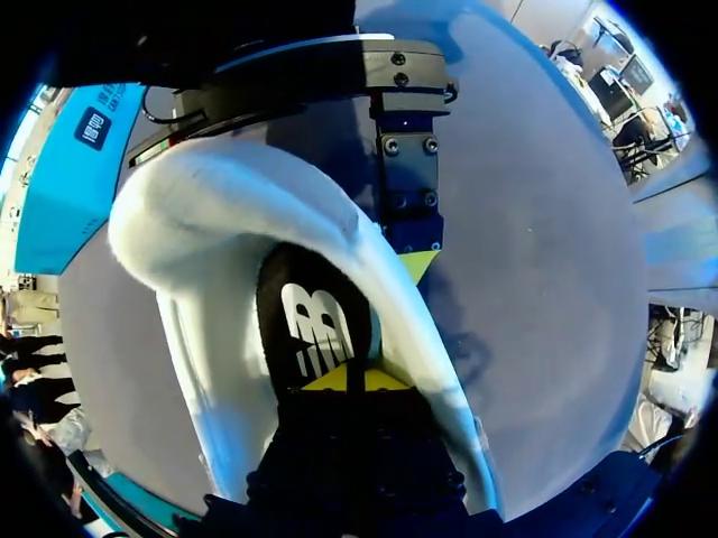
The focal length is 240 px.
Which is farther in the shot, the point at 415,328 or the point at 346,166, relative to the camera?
the point at 346,166

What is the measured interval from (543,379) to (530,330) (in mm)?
49

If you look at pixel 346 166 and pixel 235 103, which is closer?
pixel 235 103

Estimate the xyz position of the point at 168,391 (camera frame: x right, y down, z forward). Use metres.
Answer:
(-0.168, 0.105, 0.142)

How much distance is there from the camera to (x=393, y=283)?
0.189 feet

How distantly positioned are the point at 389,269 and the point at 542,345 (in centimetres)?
16.2

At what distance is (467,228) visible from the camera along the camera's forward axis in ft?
0.461

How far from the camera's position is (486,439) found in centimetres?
12.8

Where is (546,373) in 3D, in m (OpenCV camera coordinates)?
(0.151, 0.079, 0.131)

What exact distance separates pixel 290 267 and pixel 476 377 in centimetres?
13.5

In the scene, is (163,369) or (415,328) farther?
(163,369)

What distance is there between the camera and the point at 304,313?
4.18 inches

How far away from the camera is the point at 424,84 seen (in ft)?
0.167

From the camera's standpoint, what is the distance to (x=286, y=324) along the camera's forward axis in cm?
10.5

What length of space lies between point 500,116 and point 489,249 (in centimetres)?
12.9

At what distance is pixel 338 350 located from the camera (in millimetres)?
108

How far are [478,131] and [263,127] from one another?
171 millimetres

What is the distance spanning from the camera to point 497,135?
0.144 m

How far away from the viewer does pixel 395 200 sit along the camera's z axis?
3.10 inches

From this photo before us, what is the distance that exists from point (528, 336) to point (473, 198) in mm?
106

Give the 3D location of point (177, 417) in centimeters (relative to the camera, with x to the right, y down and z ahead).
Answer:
(-16.4, 13.1, 14.0)
